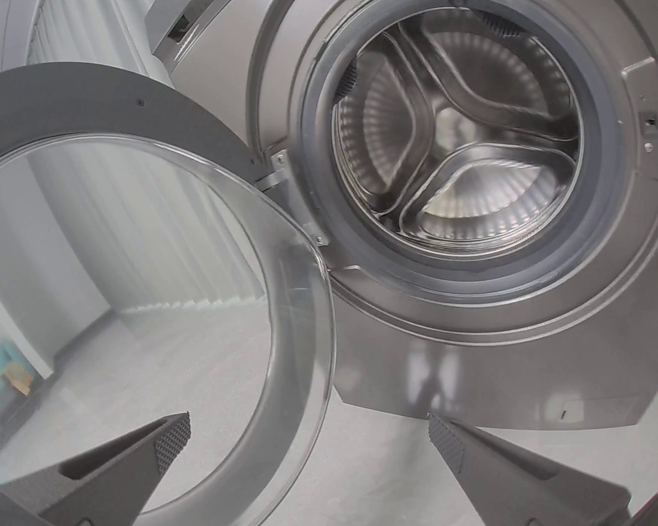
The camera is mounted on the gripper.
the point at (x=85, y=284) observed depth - 229.6 centimeters.
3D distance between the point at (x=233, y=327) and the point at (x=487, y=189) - 111.6 centimeters.
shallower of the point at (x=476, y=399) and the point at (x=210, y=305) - The point at (x=476, y=399).
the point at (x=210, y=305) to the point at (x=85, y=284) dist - 225.9 centimeters.
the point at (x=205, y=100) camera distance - 29.3 centimeters.
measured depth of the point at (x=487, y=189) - 44.9 centimeters.
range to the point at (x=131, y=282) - 192.0 centimeters.
